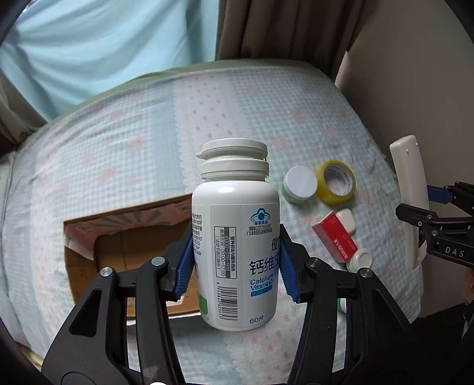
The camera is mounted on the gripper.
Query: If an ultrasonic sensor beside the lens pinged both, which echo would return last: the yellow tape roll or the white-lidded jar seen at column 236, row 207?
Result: the yellow tape roll
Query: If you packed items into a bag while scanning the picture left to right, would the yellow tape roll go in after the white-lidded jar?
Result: yes
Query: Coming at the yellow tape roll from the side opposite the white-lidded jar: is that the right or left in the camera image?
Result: right
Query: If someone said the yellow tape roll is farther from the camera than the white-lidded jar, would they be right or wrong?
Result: right
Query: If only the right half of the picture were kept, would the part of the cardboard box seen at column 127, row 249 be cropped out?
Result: yes
